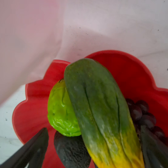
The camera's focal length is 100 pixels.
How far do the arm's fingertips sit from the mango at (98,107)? My estimate: 3 cm.
